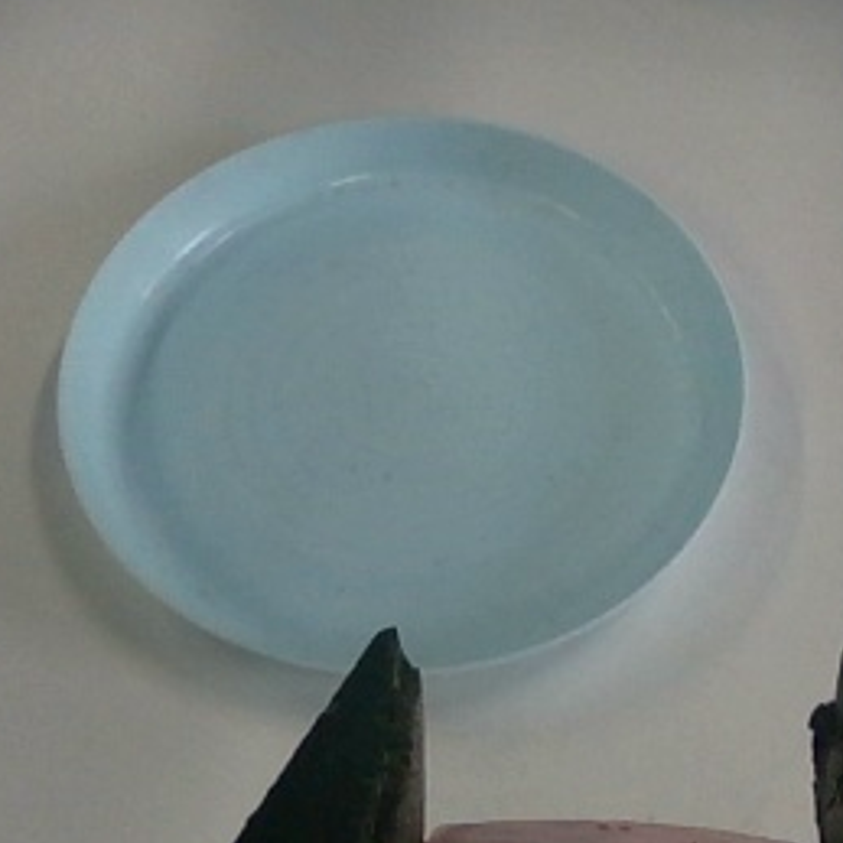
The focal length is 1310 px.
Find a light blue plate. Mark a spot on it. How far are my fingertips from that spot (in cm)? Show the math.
Where the fingertips would meet: pixel (619, 681), depth ≈ 10.1 cm
Light blue plate: pixel (405, 372), depth ≈ 37.0 cm
Forward = object depth - fingertip depth = 37.0 - 10.1 = 26.9 cm
Right of the fingertips ≈ -3.7 cm
Down from the fingertips ≈ -2.6 cm
Straight-line distance = √(forward² + right² + down²) = √(26.9² + (-3.7)² + (-2.6)²) = 27.3 cm
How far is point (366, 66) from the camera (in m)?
0.45
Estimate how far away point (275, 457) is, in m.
0.35
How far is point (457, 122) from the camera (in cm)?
40.4
